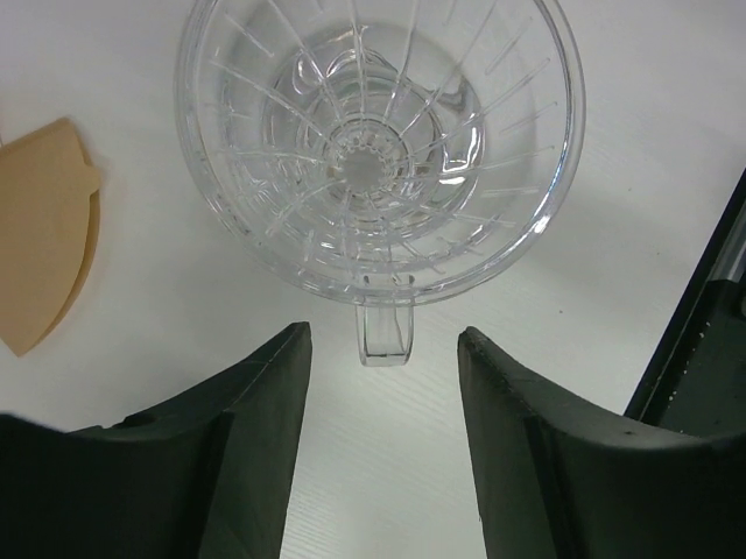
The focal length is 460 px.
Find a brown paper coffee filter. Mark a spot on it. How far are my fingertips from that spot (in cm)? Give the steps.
Where the fingertips would meet: at (381, 338), depth ≈ 14.9 cm
Brown paper coffee filter: at (50, 183), depth ≈ 28.5 cm
Ahead = object depth - fingertip depth = 28.5 - 14.9 = 13.6 cm
Right of the fingertips ≈ -20.9 cm
Down from the fingertips ≈ -8.1 cm
Straight-line distance = sqrt(ahead^2 + right^2 + down^2) = sqrt(13.6^2 + (-20.9)^2 + (-8.1)^2) = 26.2 cm
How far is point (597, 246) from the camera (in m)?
0.343
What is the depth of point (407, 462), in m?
0.326
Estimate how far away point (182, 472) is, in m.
0.060
